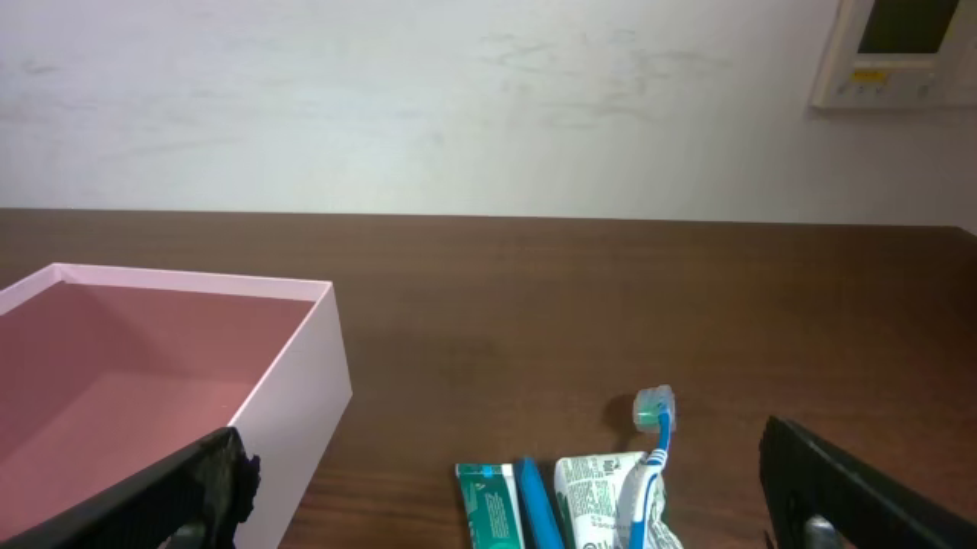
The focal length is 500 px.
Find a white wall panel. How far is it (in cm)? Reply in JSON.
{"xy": [901, 55], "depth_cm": 50.5}
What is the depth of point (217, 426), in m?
0.323
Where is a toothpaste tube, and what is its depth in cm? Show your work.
Location: (492, 505)
Edge pixels: (467, 509), (518, 502)
Apparent size = √((518 - 467)² + (509 - 502)²) = 51 px
Physical size ≈ 2.7 cm
Distance from the camera = focal length × physical size / apparent size = 500 × 2.7 / 51 = 26.5 cm
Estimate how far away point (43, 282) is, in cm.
31.2
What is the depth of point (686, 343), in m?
0.402
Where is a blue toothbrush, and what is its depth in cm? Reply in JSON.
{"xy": [655, 459], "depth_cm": 25.6}
